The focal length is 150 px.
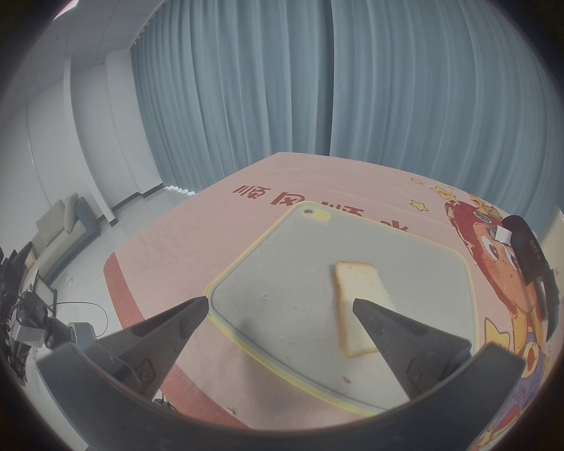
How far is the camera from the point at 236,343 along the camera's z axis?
9.4 centimetres

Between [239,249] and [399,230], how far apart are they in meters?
0.207

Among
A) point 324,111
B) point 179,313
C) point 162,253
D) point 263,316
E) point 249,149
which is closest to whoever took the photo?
point 179,313

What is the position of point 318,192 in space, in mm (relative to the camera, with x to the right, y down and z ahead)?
(67, -59, 267)

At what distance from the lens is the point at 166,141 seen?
5.605 feet

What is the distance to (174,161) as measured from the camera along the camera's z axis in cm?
187.3

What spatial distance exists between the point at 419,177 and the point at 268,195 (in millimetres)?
442

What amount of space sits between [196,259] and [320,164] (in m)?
0.380

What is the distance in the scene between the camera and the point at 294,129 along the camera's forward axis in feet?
2.984

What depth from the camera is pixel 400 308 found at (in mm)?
99

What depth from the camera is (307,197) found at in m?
0.254

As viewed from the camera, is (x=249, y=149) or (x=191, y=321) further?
(x=249, y=149)

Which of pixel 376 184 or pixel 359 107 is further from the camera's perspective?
pixel 359 107

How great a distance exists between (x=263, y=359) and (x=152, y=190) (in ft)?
11.649

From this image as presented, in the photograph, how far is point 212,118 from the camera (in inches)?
45.32

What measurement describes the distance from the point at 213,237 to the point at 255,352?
5.65 inches

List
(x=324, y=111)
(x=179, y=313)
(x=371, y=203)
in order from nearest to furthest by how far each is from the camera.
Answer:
1. (x=179, y=313)
2. (x=371, y=203)
3. (x=324, y=111)

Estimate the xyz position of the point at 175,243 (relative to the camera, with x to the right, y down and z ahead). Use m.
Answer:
(-0.147, 0.024, 0.184)

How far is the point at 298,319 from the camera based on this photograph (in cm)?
10.6

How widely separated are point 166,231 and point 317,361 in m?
0.256

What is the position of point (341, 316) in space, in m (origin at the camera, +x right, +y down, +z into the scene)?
(0.044, 0.066, 0.097)

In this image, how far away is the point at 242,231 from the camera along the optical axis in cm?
19.6

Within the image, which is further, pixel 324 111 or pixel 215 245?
pixel 324 111
